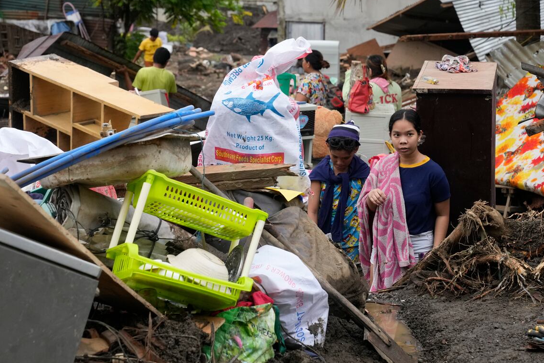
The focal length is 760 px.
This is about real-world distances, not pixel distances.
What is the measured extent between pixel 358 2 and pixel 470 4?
8928mm

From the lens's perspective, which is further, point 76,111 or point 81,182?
point 76,111

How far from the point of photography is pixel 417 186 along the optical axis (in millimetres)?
6057

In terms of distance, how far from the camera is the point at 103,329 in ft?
12.6

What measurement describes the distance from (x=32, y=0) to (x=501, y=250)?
83.6 ft

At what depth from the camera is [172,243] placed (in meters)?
4.49

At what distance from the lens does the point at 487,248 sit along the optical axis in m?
5.84

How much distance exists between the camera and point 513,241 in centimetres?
622

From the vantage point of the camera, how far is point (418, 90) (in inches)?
258

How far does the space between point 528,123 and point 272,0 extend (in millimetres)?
30932

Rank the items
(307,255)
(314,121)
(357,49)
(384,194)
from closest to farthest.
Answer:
(307,255), (384,194), (314,121), (357,49)

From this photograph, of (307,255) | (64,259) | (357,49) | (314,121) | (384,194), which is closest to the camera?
(64,259)

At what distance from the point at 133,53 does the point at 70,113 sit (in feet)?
48.1

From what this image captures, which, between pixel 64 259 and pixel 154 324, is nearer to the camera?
pixel 64 259

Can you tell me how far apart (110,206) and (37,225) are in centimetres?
124

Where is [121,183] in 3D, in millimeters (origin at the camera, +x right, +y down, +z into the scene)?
(-818, 13, 4166)

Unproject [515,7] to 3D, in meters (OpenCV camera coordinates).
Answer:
(3.94, -2.81, 12.19)

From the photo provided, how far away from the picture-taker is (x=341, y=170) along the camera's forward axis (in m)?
6.31

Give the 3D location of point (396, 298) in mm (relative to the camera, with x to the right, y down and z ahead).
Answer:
(1021, 960, 6144)

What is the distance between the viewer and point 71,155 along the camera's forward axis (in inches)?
145

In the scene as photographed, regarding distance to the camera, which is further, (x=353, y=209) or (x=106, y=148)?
(x=353, y=209)

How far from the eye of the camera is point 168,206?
392 cm

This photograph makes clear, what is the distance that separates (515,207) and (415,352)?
14.6 feet
